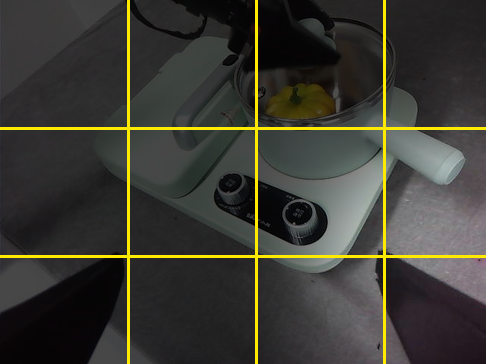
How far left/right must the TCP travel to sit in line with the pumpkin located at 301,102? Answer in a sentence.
The side offset from the fingertips to the pumpkin located at 301,102 works out to 5.7cm right.

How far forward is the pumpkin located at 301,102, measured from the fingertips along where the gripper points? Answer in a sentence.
Along the gripper's pointing direction, the pumpkin located at 301,102 lies ahead of the fingertips by 27.2cm.

